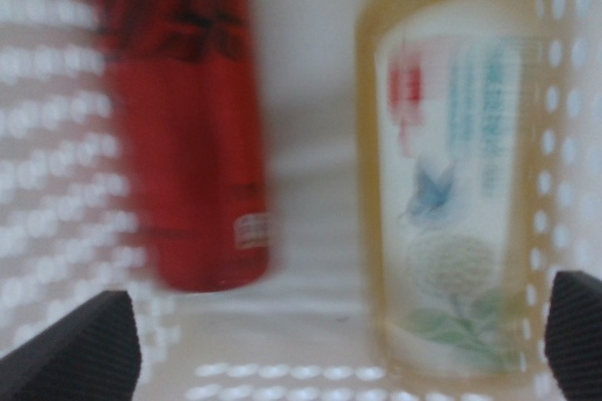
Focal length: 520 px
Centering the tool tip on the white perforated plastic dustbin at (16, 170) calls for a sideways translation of 12cm left.
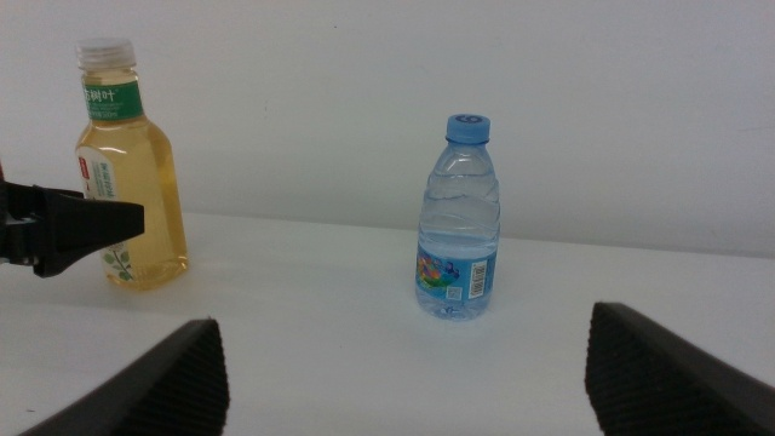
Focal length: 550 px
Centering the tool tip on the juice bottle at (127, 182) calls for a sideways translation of 22cm left.
